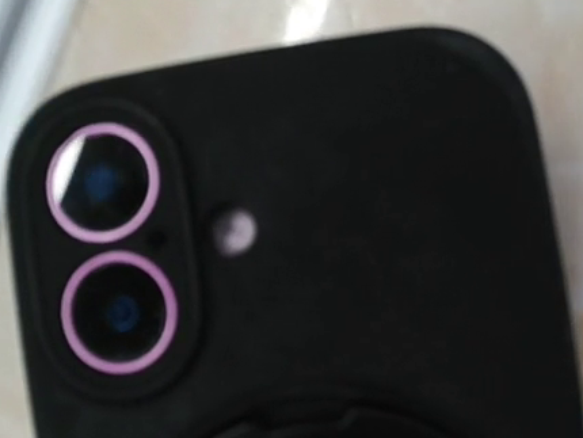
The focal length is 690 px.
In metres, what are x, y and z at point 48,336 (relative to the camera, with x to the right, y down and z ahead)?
(-0.034, 0.016, 0.093)

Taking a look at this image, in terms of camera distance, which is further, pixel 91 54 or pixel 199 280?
pixel 91 54

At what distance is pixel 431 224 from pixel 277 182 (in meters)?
0.021

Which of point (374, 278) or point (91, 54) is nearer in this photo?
point (374, 278)

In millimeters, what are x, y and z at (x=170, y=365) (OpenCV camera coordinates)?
(-16, 19, 91)

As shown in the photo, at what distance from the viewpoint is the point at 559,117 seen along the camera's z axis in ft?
0.400

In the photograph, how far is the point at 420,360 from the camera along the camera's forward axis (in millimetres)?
89

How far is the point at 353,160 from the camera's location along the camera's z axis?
92 millimetres

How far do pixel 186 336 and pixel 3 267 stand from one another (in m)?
0.069

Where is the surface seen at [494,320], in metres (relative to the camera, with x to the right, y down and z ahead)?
(0.027, 0.013, 0.089)

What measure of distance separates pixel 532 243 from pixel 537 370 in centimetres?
1.7

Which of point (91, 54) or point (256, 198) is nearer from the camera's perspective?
point (256, 198)

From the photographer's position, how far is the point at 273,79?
94mm

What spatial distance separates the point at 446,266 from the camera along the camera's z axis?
0.090 m

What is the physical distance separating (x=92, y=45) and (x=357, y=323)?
8.9 centimetres

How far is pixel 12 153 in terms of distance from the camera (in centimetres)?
9.6

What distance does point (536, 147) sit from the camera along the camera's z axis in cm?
9.1

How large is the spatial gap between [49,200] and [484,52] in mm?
64

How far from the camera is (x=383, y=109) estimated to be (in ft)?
0.301

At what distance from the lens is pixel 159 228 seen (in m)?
0.092

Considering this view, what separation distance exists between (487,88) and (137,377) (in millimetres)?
61
